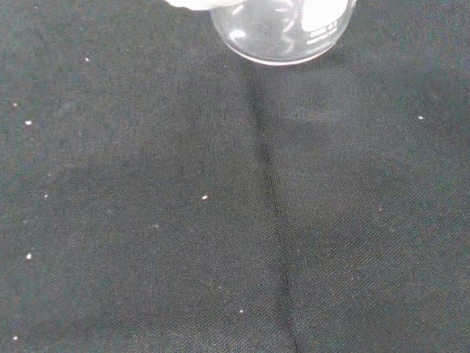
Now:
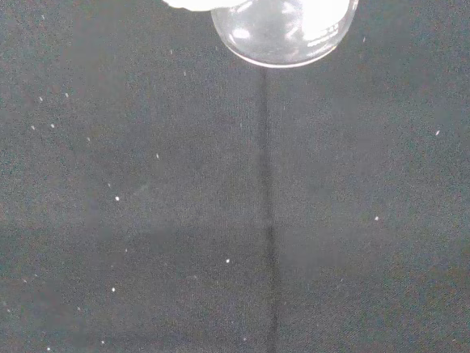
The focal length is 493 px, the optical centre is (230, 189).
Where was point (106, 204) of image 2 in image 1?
[10, 131]
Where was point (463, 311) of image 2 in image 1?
out of view
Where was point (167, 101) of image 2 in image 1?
out of view
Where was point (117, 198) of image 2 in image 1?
[28, 122]
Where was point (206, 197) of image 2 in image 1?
[165, 110]
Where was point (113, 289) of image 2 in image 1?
[28, 256]
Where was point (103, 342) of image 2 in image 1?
[15, 337]
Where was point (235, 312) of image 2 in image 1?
[223, 271]
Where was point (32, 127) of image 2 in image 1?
out of view
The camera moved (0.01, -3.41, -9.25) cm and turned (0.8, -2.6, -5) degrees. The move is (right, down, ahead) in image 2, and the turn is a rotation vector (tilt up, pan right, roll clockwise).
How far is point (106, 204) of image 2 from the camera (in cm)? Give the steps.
Match in image 1: (10, 131)
Lens distortion: small
With the camera's turn undone = (10, 131) rotated by (-0.8, 2.6, 5) degrees = (42, 121)
Shift in y = 121 - 204 = -83 px
Pixels from centre = 121 - 189 = -68 px
Depth = (focal length * move down - pixels from centre * move ahead) / shift = (493 * (-3.41) - (-68) * (-9.25)) / (-83) = (-1681.13 - 629) / (-83) = -2310.13 / (-83) = 27.8 cm
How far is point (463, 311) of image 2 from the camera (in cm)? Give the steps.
Match in image 1: out of view, so can't triangulate
Estimated depth: about 26.0 cm
